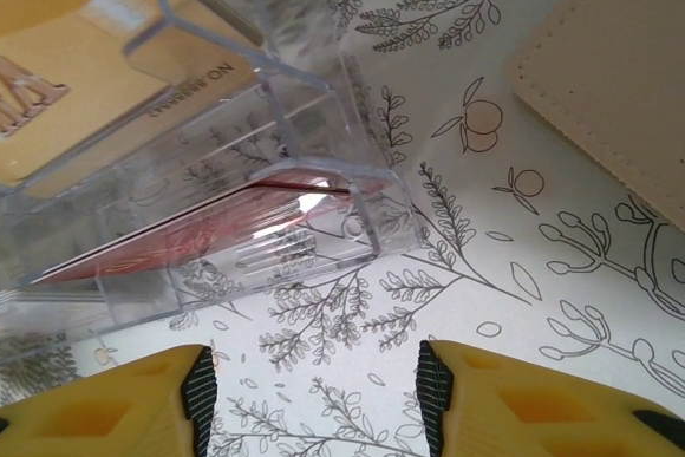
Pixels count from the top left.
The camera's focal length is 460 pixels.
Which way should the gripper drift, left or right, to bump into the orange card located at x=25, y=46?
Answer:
Left
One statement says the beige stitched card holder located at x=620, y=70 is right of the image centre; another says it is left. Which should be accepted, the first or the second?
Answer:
The first
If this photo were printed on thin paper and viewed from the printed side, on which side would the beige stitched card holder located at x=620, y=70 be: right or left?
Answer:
Right
